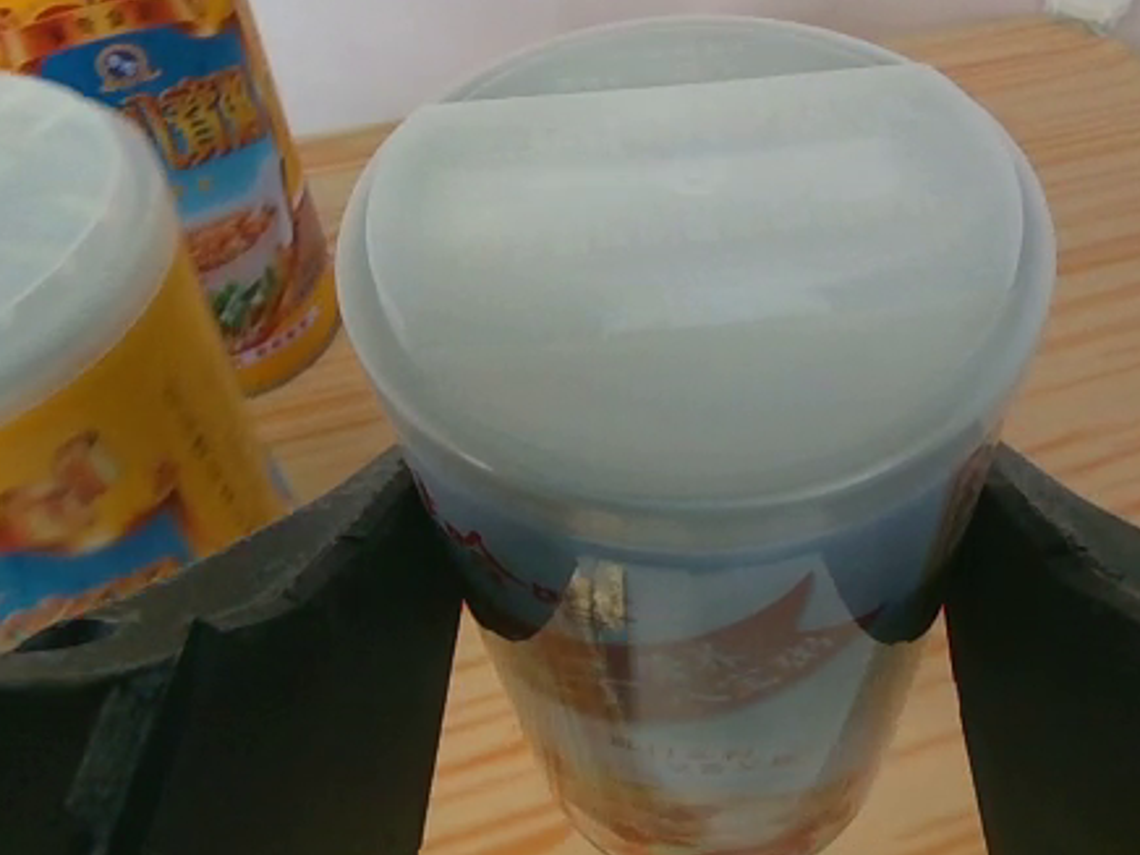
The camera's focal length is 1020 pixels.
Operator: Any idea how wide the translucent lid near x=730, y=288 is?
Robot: Close to 6 cm.
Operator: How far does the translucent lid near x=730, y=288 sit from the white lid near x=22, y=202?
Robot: Roughly 10 cm in a straight line.
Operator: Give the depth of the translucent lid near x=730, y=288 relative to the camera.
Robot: About 9 cm.
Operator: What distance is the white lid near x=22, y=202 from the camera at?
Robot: It's about 13 cm away.
